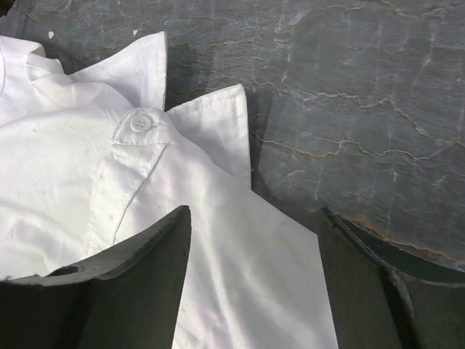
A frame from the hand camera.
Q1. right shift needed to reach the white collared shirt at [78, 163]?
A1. No.

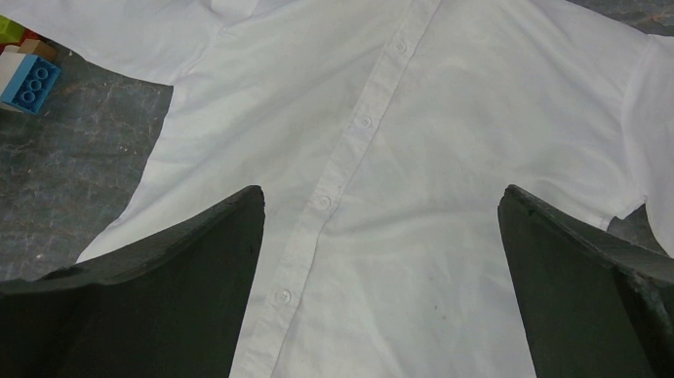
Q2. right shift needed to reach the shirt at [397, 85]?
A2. Yes.

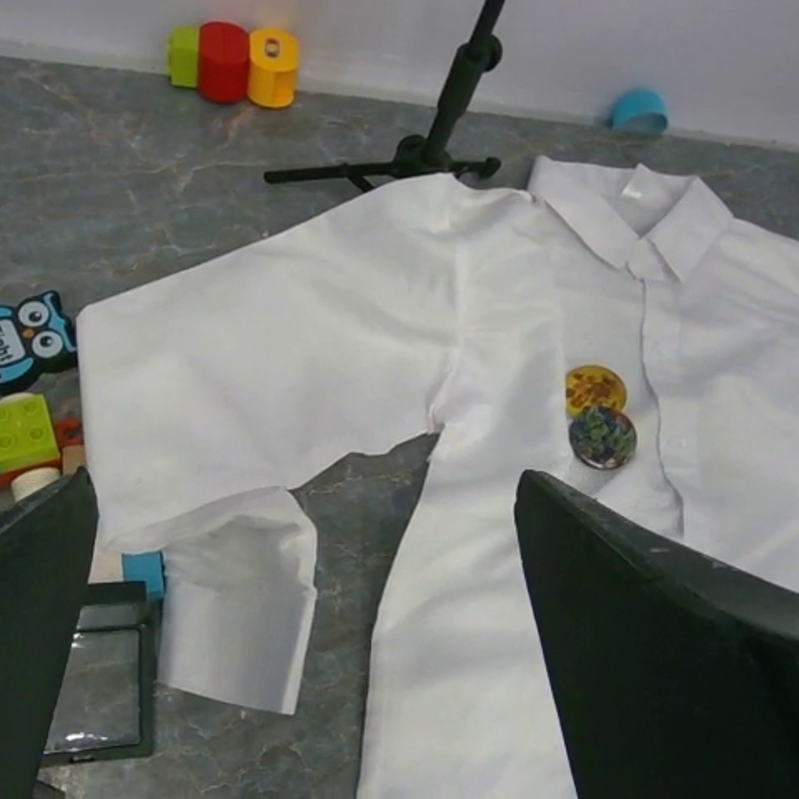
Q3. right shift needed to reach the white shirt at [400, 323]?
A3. Yes.

